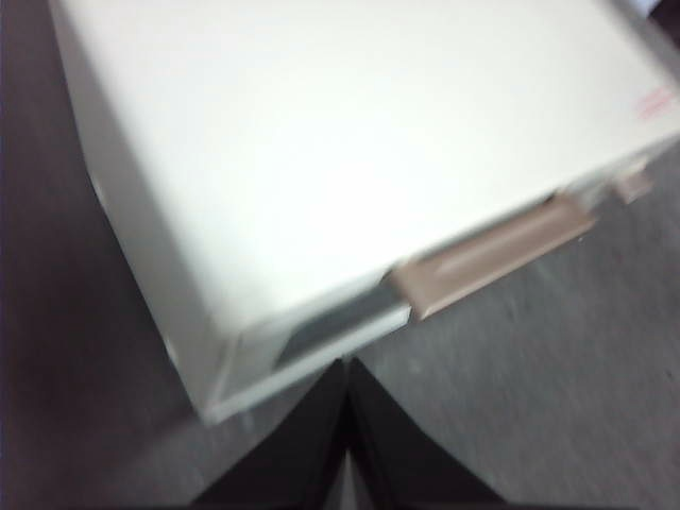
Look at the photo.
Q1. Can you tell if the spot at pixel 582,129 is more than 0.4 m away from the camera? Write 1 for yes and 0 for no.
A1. 0

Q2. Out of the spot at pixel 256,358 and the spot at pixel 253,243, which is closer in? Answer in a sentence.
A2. It looks like the spot at pixel 253,243 is nearer.

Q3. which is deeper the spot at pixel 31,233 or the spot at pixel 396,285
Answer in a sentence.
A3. The spot at pixel 31,233 sits farther back.

